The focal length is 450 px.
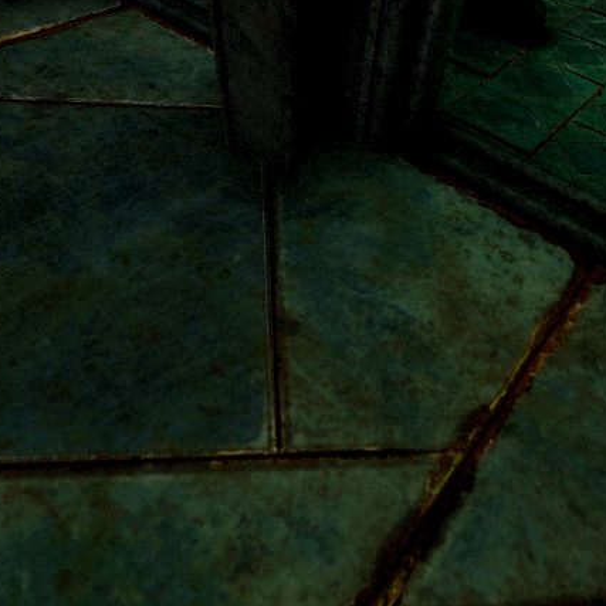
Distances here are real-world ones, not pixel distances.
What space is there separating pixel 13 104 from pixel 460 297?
10.2 ft

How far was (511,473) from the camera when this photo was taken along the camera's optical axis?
1.74m

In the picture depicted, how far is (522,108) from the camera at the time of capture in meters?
3.69

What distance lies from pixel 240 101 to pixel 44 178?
1.20 meters

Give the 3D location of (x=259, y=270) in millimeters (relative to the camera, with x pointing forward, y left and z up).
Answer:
(2357, 213, 164)

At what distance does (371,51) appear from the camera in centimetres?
255

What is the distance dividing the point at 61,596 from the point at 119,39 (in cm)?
383

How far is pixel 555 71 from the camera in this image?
4.16 meters

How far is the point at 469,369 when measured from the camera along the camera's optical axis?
2022mm

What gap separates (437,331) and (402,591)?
3.63ft

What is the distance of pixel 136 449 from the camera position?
180 cm

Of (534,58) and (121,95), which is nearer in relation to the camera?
(121,95)

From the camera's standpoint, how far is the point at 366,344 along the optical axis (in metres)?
2.10

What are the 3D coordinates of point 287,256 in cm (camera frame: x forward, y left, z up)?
(242, 7, 24)

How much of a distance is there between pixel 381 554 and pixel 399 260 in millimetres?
1424

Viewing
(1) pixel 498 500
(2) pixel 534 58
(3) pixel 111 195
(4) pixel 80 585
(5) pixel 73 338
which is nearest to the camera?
(4) pixel 80 585

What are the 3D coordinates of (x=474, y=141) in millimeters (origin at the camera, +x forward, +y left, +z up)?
(3047, -1190, 1107)

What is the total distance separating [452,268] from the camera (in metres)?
2.39

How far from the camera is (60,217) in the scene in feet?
8.37

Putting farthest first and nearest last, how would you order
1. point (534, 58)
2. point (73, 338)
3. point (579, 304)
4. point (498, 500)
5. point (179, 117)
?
point (534, 58)
point (179, 117)
point (579, 304)
point (73, 338)
point (498, 500)

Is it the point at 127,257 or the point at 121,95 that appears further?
the point at 121,95

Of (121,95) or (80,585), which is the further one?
(121,95)

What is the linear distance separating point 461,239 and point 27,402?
7.32 ft
